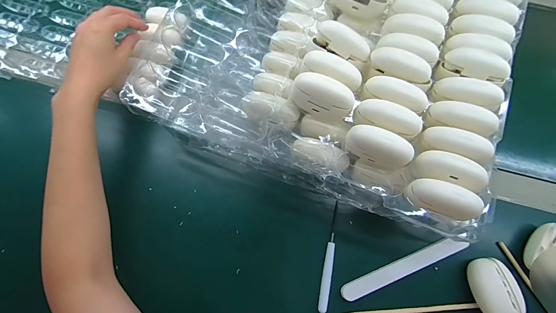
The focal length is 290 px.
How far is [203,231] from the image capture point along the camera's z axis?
361mm

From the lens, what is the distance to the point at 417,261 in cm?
35.9

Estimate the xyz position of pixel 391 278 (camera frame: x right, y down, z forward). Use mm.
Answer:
(140, 151, 355)

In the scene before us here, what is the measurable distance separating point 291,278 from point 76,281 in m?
0.23

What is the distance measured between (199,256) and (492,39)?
0.42 meters

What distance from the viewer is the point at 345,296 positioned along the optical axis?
34.1 centimetres

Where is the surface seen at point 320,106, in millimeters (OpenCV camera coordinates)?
(45, -54, 315)

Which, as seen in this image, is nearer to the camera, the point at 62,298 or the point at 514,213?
the point at 62,298

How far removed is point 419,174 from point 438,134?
46mm

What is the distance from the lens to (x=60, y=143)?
0.29 m

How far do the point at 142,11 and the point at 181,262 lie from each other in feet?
1.23

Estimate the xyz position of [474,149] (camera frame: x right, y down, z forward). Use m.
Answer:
(0.196, -0.007, 0.294)

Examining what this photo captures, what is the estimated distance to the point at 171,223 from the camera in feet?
1.17

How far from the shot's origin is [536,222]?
0.39 m

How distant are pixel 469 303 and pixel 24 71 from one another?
25.93 inches

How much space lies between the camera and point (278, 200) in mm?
376

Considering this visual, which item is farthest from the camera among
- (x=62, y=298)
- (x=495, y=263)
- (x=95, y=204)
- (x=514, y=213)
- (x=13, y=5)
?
(x=13, y=5)

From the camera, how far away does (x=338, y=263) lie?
0.36 meters

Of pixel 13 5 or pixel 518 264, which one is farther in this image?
pixel 13 5

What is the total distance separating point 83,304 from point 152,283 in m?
0.07

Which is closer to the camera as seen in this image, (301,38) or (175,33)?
(301,38)

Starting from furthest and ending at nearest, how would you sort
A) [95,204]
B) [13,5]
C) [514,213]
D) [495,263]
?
1. [13,5]
2. [514,213]
3. [495,263]
4. [95,204]

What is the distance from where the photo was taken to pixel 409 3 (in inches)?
14.05
